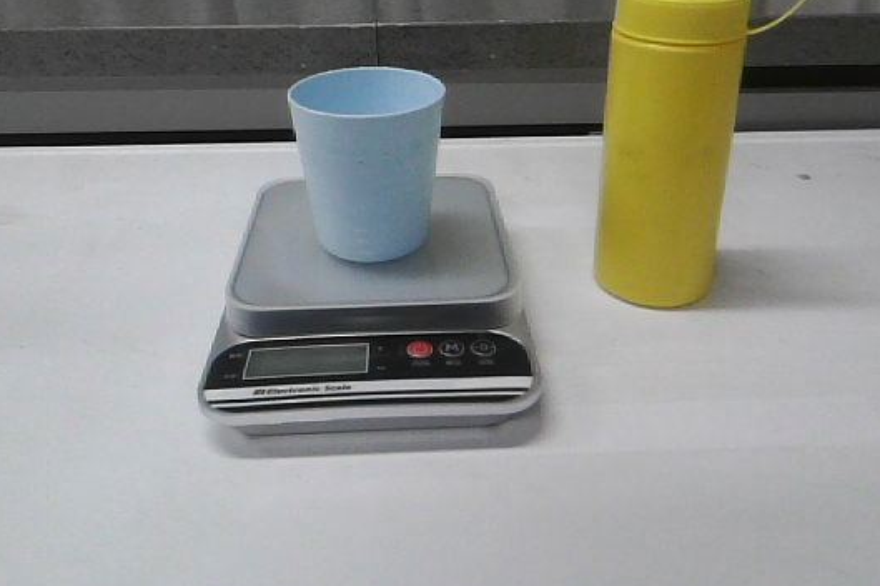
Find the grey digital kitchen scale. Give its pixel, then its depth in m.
(313, 340), 0.377 m
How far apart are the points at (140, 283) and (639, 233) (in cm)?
27.8
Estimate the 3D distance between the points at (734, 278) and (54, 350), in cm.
36.5
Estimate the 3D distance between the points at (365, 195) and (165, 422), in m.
0.133
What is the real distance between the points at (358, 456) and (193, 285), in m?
0.175
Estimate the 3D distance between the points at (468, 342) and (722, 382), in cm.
12.0
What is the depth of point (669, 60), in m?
0.382
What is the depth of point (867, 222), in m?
0.520
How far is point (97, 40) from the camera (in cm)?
62.8
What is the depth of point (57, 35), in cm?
62.7
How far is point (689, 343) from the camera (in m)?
0.408
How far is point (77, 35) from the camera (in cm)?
62.8
